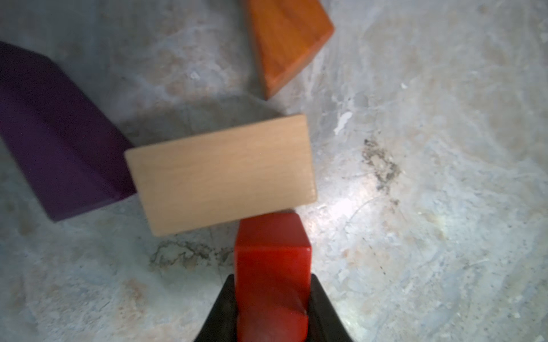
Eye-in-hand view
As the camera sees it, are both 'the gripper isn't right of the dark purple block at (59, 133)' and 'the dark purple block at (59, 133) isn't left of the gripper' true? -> No.
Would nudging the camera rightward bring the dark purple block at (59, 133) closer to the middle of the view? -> No.
